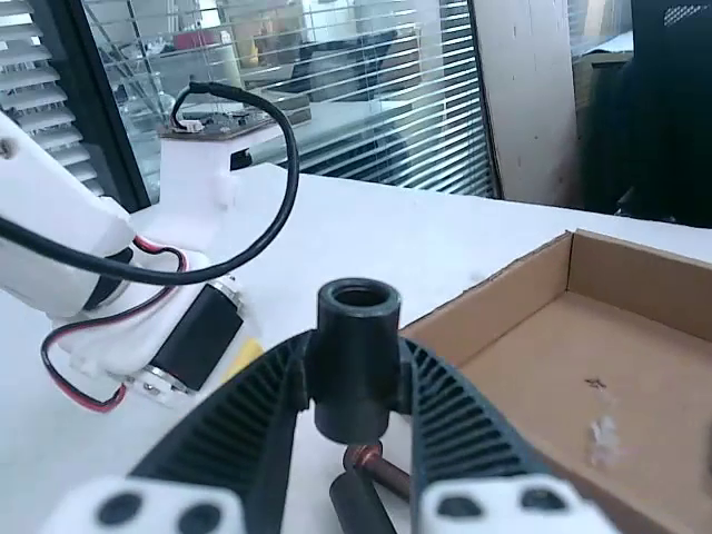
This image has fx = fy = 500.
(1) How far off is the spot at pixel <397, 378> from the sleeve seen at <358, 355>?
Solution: about 1.3 centimetres
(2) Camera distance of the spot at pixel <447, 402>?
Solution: about 9.7 centimetres
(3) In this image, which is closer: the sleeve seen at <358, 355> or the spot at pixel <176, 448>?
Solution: the spot at pixel <176, 448>
